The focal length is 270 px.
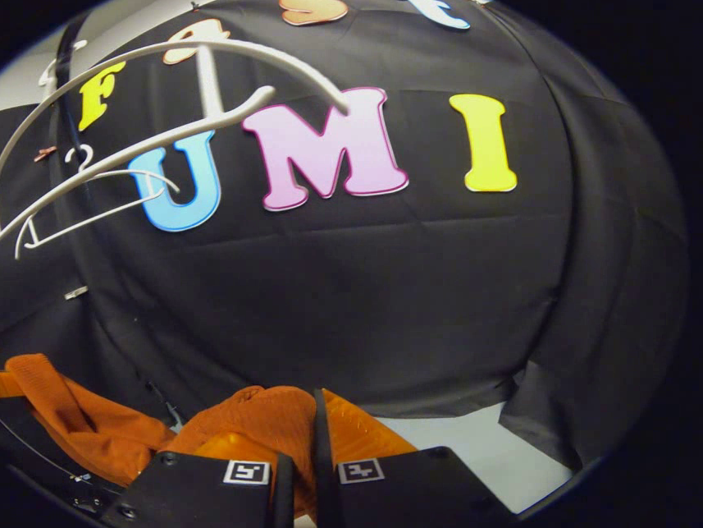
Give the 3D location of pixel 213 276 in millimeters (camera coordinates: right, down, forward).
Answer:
(-397, 40, 685)

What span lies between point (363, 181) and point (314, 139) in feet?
0.530

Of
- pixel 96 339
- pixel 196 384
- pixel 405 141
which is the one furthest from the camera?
pixel 196 384

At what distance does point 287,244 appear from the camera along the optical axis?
0.648m

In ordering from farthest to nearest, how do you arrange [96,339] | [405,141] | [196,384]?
[196,384]
[96,339]
[405,141]

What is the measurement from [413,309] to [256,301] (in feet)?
1.474

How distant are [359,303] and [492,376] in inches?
27.56

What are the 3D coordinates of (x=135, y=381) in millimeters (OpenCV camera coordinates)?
(-986, 642, 807)

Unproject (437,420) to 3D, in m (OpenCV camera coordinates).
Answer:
(0.416, 0.751, 0.913)

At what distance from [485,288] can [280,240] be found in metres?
0.589

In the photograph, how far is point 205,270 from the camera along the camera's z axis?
67.8 centimetres

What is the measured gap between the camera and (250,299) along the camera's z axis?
0.714m

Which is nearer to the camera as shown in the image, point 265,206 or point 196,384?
point 265,206

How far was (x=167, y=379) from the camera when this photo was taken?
3.027 feet

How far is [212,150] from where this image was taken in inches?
21.86

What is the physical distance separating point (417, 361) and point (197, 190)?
0.894 m

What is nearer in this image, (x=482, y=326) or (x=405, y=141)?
(x=405, y=141)

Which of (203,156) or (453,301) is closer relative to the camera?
(203,156)

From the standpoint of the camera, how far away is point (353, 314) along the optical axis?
725 mm

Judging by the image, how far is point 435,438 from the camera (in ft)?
2.708

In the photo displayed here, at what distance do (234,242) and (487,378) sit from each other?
1.071 metres

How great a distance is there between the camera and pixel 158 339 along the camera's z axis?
81.1 centimetres

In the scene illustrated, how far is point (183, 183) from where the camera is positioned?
0.585 metres
